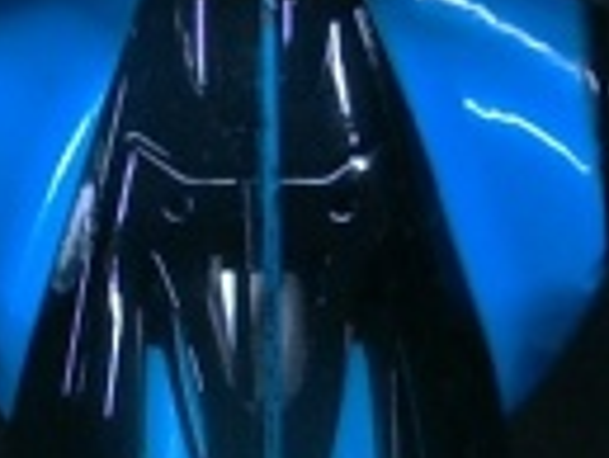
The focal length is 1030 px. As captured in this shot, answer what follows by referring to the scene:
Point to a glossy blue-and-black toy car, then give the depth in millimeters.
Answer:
(266, 313), 76 millimeters

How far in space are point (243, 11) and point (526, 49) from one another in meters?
0.020

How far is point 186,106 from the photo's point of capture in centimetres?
7.3

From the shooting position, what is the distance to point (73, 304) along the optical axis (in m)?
0.074

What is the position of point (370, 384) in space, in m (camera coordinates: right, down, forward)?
(0.004, 0.011, 0.078)

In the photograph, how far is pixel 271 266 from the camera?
75 mm

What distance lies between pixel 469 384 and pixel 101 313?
0.089ft

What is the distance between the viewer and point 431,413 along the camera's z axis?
8.0 cm

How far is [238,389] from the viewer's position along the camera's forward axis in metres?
0.076

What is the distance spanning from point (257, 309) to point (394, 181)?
13 millimetres

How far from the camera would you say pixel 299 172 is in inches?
2.93

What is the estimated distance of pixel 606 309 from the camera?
0.079 m

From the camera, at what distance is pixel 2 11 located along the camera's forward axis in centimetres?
6.9

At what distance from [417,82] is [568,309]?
2.0 centimetres

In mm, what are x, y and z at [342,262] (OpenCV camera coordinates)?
(2, 2, 76)
